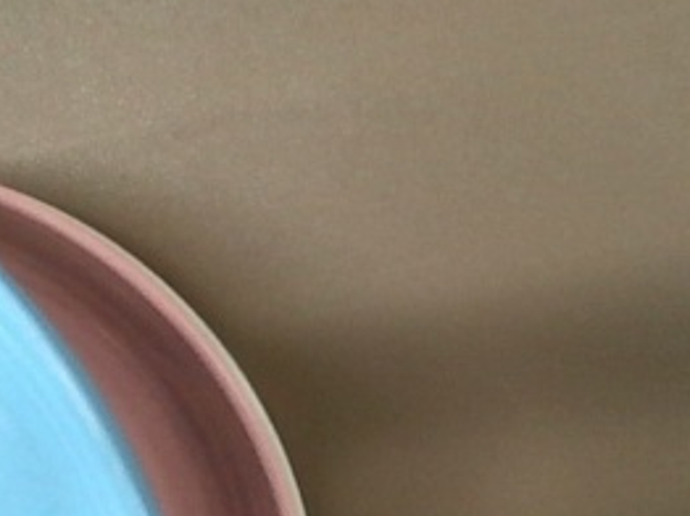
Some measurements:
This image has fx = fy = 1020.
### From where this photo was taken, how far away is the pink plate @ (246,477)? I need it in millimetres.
220 mm.

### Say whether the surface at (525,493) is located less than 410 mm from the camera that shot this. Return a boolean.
True

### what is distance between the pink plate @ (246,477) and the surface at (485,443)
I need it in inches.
2.3 in.

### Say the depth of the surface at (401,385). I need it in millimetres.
238 mm.

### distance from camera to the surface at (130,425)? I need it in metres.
0.225 m.

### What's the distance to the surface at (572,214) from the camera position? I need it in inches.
9.3 in.

